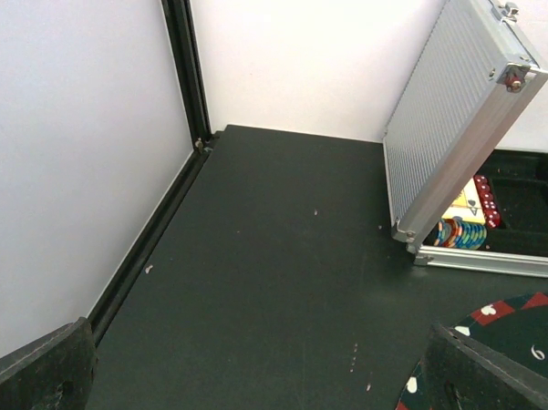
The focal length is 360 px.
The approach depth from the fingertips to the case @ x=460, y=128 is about 230 millimeters.
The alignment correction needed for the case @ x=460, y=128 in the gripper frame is 165 millimeters right and 14 millimeters up.
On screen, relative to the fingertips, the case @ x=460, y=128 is higher.
